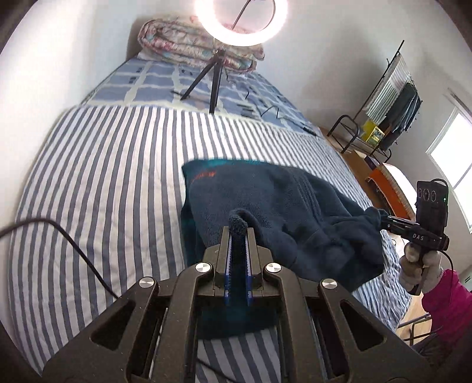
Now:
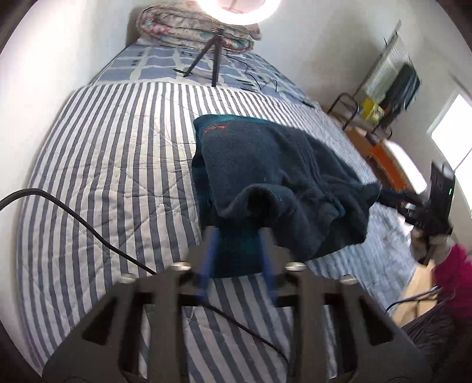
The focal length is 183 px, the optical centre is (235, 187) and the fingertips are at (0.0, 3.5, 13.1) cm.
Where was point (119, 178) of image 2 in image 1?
[104, 225]
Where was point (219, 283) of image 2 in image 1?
[207, 344]
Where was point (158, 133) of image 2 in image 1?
[147, 172]
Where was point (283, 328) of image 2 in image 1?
[270, 377]
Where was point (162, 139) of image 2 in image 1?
[151, 180]
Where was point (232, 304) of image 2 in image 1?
[220, 360]
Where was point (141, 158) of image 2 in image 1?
[128, 203]
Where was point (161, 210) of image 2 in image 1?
[147, 265]
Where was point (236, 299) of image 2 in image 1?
[224, 356]
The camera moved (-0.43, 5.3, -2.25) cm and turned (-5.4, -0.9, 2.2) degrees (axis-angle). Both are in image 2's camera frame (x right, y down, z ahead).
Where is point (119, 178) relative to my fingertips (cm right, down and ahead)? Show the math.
In image 1: (104, 225)
Lens distortion: too large to triangulate
Depth by eye ≈ 22.6 cm
Right of the camera ≈ -16.9 cm
Down from the camera ≈ -1.3 cm
From the fingertips = (right, down, depth) - fingertips = (-16.9, -1.3, 22.6) - (0.0, 3.5, 13.1) = (-16.9, -4.8, 9.5) cm
Between the fingers? no
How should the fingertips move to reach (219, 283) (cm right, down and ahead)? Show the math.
In image 1: (207, 344)
Lens distortion: too large to triangulate
Depth by eye ≈ 19.1 cm
Right of the camera ≈ -1.9 cm
Down from the camera ≈ 11.3 cm
From the fingertips = (right, down, depth) - fingertips = (-1.9, 11.3, 19.1) - (0.0, 3.5, 13.1) = (-1.9, 7.8, 6.0) cm
Between the fingers? no
